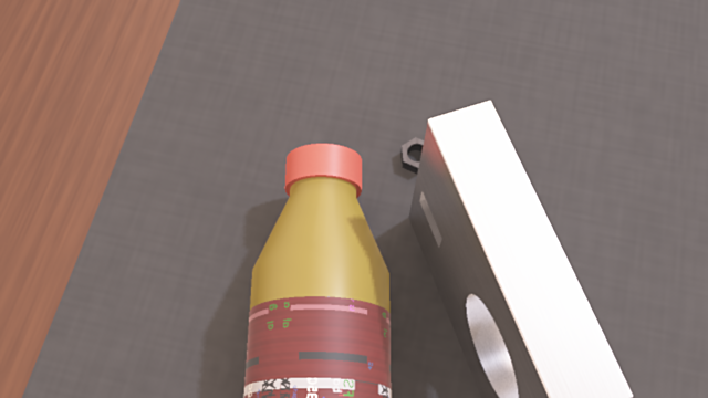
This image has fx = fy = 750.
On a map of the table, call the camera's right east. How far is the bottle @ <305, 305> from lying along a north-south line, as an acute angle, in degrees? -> 1
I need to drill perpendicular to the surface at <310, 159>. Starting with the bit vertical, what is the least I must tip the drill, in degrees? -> 18
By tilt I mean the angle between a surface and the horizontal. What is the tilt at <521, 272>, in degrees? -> 0
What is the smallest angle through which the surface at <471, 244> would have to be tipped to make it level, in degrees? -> 90
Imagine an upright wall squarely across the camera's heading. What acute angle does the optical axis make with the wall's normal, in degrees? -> 67
